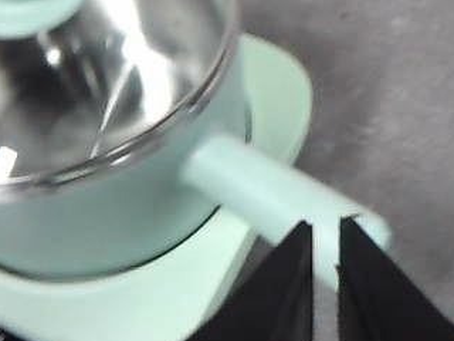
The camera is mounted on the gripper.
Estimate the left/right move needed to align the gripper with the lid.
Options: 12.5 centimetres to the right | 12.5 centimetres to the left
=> 12.5 centimetres to the left
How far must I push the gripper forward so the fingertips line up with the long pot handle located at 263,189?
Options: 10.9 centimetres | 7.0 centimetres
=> 10.9 centimetres
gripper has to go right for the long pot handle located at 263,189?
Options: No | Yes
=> No
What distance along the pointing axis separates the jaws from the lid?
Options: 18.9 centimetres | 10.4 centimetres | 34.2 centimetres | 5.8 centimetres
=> 18.9 centimetres
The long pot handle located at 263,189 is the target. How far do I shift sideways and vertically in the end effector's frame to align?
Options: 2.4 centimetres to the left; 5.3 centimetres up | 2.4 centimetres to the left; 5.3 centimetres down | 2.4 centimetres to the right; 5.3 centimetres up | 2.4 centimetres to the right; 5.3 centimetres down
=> 2.4 centimetres to the left; 5.3 centimetres down
